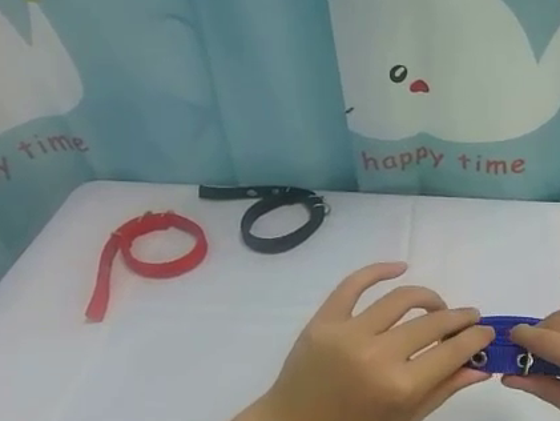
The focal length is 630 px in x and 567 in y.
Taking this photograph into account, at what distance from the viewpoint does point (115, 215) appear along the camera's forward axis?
0.71 m

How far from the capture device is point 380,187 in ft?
2.29

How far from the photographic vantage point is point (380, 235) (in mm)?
657

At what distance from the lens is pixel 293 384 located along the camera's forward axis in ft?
1.00

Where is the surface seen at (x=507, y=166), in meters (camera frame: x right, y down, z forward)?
(0.242, -0.054, 0.644)

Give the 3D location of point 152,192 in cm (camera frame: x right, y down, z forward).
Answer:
(-13.5, -2.2, 73.9)

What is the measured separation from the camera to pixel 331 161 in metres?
0.68

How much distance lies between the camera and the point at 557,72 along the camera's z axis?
0.55 metres

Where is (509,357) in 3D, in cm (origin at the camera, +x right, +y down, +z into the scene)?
(11.8, 8.6, 31.2)

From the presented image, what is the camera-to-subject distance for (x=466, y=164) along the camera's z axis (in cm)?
65.4

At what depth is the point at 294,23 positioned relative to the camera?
0.56 m

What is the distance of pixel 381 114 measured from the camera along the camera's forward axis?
2.024ft
